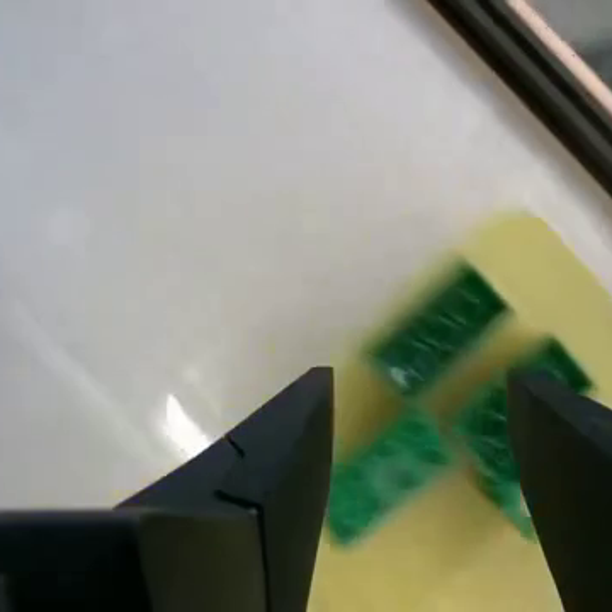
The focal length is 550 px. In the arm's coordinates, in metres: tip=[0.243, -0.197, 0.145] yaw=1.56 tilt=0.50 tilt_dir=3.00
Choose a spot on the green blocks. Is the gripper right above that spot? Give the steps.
Green blocks: pixel (427, 332)
Where the gripper would land: (388, 385)
Gap right in the picture ≈ 0.014 m
Gap up in the picture ≈ 0.021 m
Picture right, in the arm's axes = (cos(yaw), sin(yaw)) = (cos(1.56), sin(1.56)) = (0.011, 1.000)
Picture up, in the arm's axes = (-sin(yaw), cos(yaw)) = (-1.000, 0.011)
Move = gap right × picture right + gap up × picture up = 0.014 × (0.011, 1.000) + 0.021 × (-1.000, 0.011) = (-0.021, 0.014) m
New position = tip + move = (0.243, -0.197) + (-0.021, 0.014) = (0.222, -0.183) m
Length of the move = √((-0.021)² + 0.014²) = 0.025 m
Lined up (within 0.02 m)? 0.025 ≥ 0.02, so no
